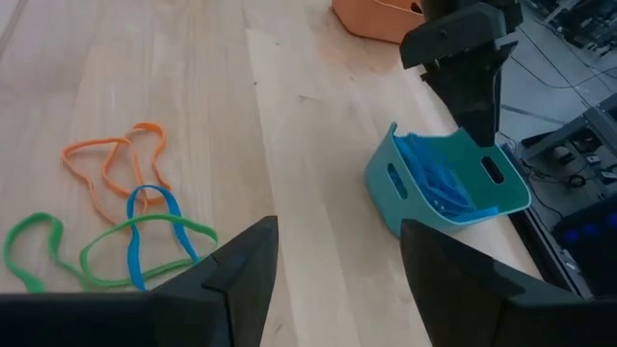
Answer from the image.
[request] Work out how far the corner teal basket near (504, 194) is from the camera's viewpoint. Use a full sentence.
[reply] From the lens, the corner teal basket is about 32.1cm away.
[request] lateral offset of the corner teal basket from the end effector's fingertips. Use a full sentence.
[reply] The left-right offset of the corner teal basket with respect to the end effector is 19.0cm to the right.
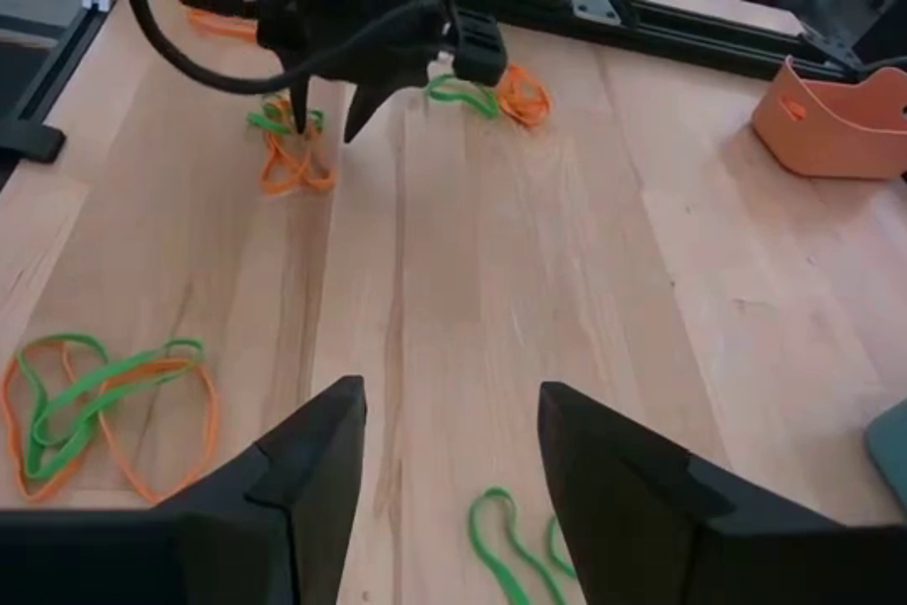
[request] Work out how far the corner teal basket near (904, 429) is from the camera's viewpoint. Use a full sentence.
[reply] From the lens, the corner teal basket is about 30.1cm away.
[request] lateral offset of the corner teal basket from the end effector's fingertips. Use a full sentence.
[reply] The left-right offset of the corner teal basket with respect to the end effector is 26.7cm to the right.
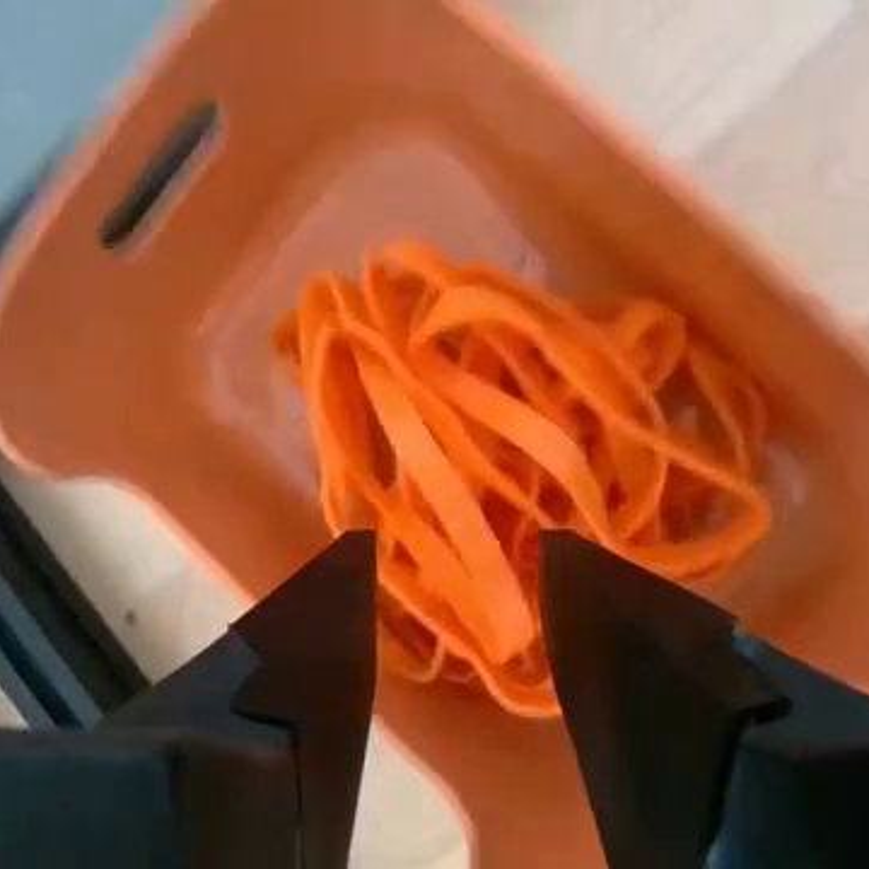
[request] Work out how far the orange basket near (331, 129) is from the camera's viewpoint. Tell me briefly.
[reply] From the lens, the orange basket is about 15.7cm away.
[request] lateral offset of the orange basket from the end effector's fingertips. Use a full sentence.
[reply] The left-right offset of the orange basket with respect to the end effector is 2.2cm to the left.
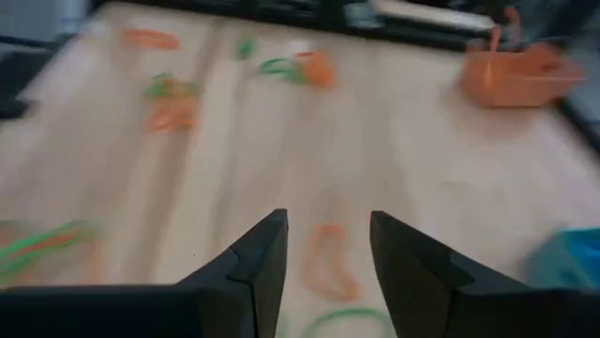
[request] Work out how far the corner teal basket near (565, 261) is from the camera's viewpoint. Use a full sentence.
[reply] From the lens, the corner teal basket near (565, 261) is about 24.2cm away.
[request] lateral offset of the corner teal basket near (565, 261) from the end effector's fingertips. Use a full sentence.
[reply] The left-right offset of the corner teal basket near (565, 261) with respect to the end effector is 20.1cm to the right.
